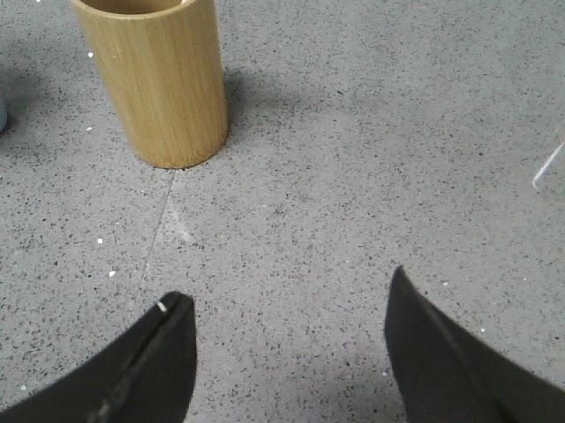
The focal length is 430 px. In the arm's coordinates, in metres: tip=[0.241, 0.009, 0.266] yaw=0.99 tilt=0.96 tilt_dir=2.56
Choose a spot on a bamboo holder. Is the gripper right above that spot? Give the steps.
Bamboo holder: pixel (155, 48)
Where the gripper would land: (293, 415)
Gap right in the picture ≈ -0.071 m
Gap up in the picture ≈ 0.171 m
Picture right, in the arm's axes = (cos(yaw), sin(yaw)) = (cos(0.99), sin(0.99)) = (0.549, 0.836)
Picture up, in the arm's axes = (-sin(yaw), cos(yaw)) = (-0.836, 0.549)
Move = gap right · picture right + gap up · picture up = -0.071 · (0.549, 0.836) + 0.171 · (-0.836, 0.549) = (-0.182, 0.035) m
Goal = tip + move = (0.241, 0.009) + (-0.182, 0.035) = (0.059, 0.044) m
Length of the move = √((-0.182)² + 0.035²) = 0.185 m
Lined up (within 0.02 m)? 0.185 ≥ 0.02, so no
